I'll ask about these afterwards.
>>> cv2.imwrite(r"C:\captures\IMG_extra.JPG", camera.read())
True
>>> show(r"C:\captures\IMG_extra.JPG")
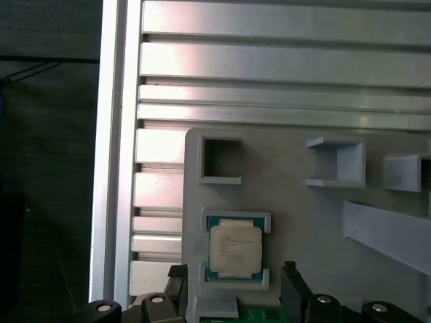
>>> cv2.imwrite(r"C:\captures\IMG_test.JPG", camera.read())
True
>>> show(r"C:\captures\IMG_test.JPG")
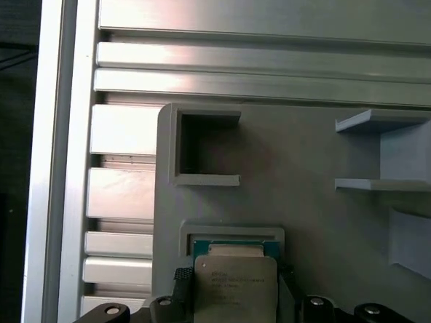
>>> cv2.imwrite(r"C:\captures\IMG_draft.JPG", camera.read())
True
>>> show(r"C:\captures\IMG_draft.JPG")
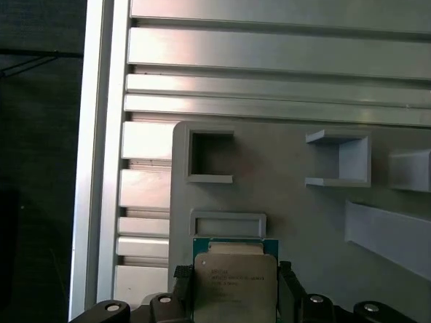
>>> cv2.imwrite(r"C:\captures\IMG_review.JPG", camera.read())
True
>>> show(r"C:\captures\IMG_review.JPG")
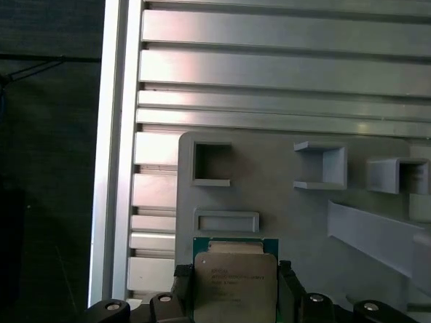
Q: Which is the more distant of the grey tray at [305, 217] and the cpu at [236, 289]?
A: the grey tray
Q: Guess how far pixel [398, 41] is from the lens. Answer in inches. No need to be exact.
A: around 11 inches
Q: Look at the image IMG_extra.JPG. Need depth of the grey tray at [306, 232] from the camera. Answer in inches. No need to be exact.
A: around 10 inches
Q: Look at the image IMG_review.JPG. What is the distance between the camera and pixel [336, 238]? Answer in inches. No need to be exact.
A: around 11 inches
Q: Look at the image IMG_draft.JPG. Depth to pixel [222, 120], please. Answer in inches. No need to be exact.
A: around 10 inches
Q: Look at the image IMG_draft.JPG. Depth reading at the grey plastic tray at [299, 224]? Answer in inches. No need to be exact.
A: around 9 inches
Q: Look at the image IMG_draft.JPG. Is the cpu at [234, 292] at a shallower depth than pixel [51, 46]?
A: yep
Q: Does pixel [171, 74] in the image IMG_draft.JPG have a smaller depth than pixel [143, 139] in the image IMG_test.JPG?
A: nope
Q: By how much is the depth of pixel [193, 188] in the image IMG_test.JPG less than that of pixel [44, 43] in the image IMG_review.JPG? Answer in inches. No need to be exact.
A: 39 inches
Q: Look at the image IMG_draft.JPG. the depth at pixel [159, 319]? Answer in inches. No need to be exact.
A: around 4 inches
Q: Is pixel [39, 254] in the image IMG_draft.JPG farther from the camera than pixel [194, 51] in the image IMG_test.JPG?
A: yep
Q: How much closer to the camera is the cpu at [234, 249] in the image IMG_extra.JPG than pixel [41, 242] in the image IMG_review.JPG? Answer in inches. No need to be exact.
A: 35 inches
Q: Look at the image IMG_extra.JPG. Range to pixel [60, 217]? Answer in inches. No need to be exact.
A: around 44 inches
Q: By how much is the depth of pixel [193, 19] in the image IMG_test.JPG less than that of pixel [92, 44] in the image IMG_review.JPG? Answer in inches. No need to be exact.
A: 38 inches
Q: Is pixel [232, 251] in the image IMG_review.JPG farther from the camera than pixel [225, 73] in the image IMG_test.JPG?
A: nope
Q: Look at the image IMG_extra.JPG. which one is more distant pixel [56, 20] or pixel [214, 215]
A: pixel [56, 20]
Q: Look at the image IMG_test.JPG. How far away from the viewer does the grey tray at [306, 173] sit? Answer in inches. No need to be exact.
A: around 7 inches
